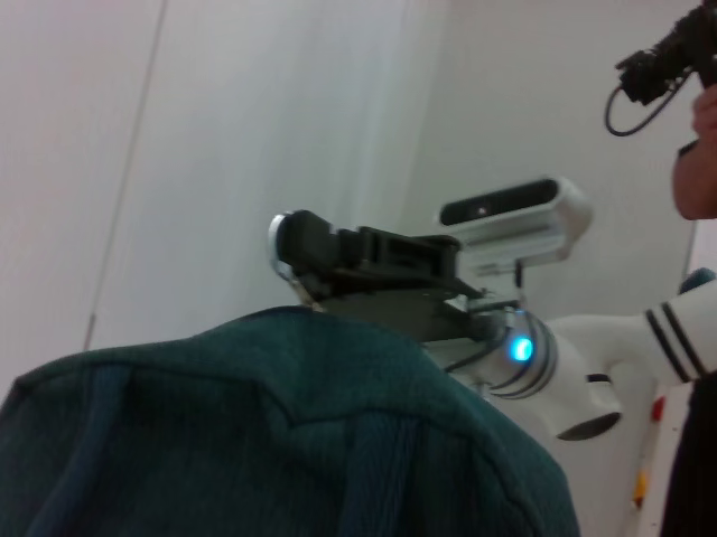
[INFO] pixel x=477, y=71 distance from viewpoint: 147.5 centimetres.
[INFO] camera range to pixel x=433, y=171: 149.9 centimetres.
[INFO] far object pixel x=130, y=124 vs pixel x=322, y=145: Pixel x=322, y=145.
[INFO] farther-by pixel x=612, y=92 vs pixel x=124, y=18: 85.6 centimetres.
[INFO] est. distance pixel x=67, y=330 to pixel x=433, y=171: 103.9 centimetres.
[INFO] distance from camera to pixel x=67, y=330: 58.9 centimetres.
